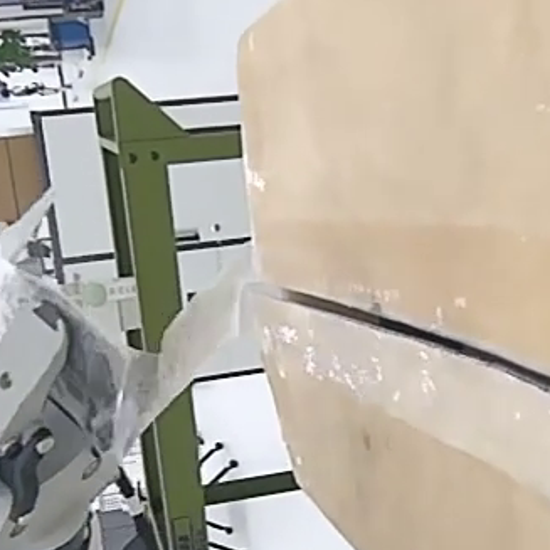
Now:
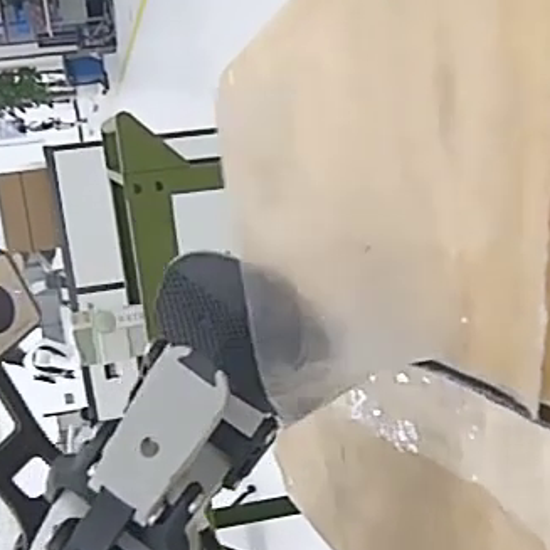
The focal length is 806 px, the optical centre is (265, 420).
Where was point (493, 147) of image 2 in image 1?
out of view
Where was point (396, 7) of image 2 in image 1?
out of view
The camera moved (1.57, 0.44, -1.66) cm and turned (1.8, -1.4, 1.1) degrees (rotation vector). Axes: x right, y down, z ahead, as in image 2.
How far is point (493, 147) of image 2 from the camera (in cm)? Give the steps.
Match in image 1: out of view, so can't triangulate
Depth ~ 16.2 cm
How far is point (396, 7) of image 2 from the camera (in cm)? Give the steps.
Match in image 1: out of view, so can't triangulate
Depth ~ 19.9 cm
